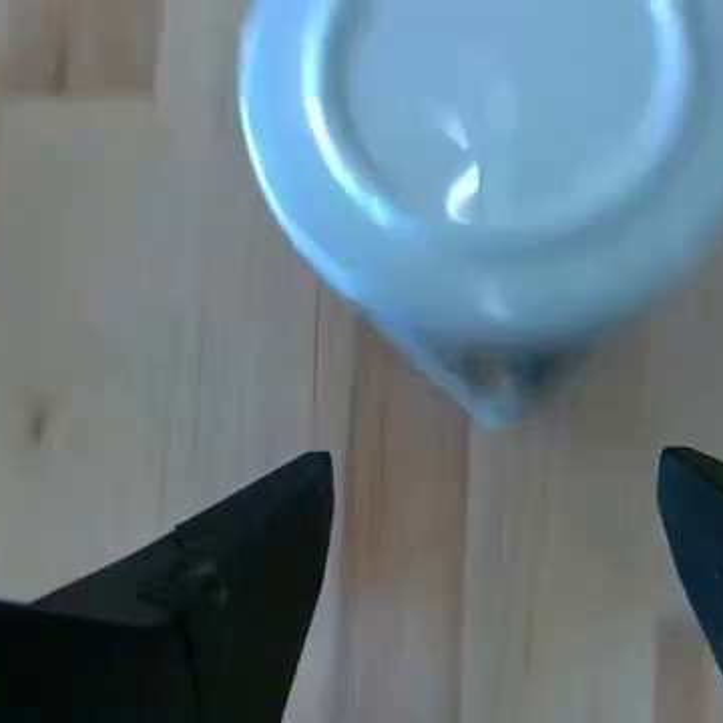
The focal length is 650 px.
To line up with the white lid at (400, 143), the gripper must shift left.
In the gripper frame, the vertical correction needed to align with the white lid at (400, 143) is 5 centimetres up.
